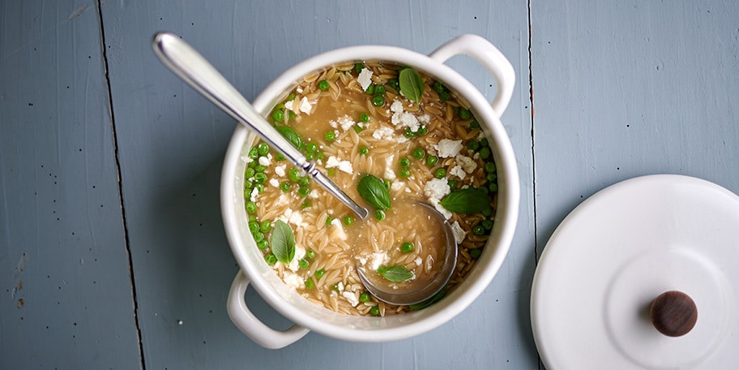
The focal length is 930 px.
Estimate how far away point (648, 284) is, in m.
0.826
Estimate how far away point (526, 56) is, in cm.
82.8
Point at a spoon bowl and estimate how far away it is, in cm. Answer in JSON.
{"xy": [431, 283], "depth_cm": 76.1}
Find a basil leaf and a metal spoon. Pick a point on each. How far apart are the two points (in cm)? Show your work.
Basil leaf: pixel (466, 201), depth ≈ 75.3 cm
Metal spoon: pixel (275, 139), depth ≈ 66.1 cm
Offset in the image plane ≈ 15.1 cm
Depth offset = 75.3 - 66.1 = 9.2 cm
Straight-line distance = sqrt(offset in the image plane^2 + depth offset^2) = sqrt(15.1^2 + 9.2^2) = 17.7 cm
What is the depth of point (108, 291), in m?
0.849
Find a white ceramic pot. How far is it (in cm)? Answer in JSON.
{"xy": [352, 322], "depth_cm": 75.0}
